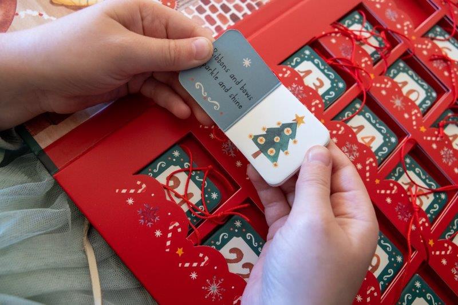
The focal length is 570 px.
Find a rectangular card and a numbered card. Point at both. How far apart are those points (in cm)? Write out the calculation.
Rectangular card: pixel (255, 107), depth ≈ 42.6 cm
Numbered card: pixel (181, 179), depth ≈ 44.3 cm
Difference across the image ≈ 7.8 cm
Depth difference = 44.3 - 42.6 = 1.7 cm
Straight-line distance = sqrt(difference across the image^2 + depth difference^2) = sqrt(7.8^2 + 1.7^2) = 8.0 cm
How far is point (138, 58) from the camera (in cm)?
41.3
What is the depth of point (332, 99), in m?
0.477
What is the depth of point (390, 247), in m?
0.457
